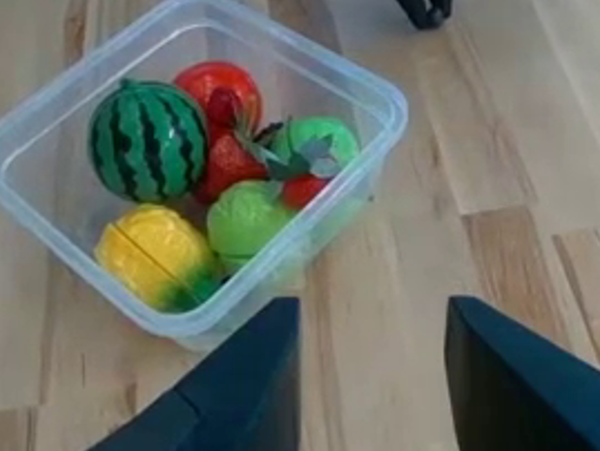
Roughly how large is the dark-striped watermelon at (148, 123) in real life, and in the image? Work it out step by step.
Physical size ≈ 6.2 cm
Edges: (148, 81), (148, 202)
Size in pixels = 202 − 81 = 121 px
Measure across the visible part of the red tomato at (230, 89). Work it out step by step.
Physical size ≈ 3.4 cm
Edges: (203, 113), (249, 74)
Size in pixels = √((249 − 203)² + (113 − 74)²) = 60 px
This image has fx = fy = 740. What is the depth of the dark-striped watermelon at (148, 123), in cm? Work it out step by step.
Depth = focal length × physical size / size in pixels = 740 × 6.2 / 121 = 37.9 cm
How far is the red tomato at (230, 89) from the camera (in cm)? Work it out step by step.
Depth = focal length × physical size / size in pixels = 740 × 3.4 / 60 = 41.9 cm
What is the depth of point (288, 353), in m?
0.088
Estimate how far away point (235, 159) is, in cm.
37.7
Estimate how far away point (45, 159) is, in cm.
40.9
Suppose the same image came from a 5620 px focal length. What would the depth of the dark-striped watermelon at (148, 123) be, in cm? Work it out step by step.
Depth = focal length × physical size / size in pixels = 5620 × 6.2 / 121 = 288.0 cm
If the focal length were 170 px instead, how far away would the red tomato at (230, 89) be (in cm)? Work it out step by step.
Depth = focal length × physical size / size in pixels = 170 × 3.4 / 60 = 9.6 cm
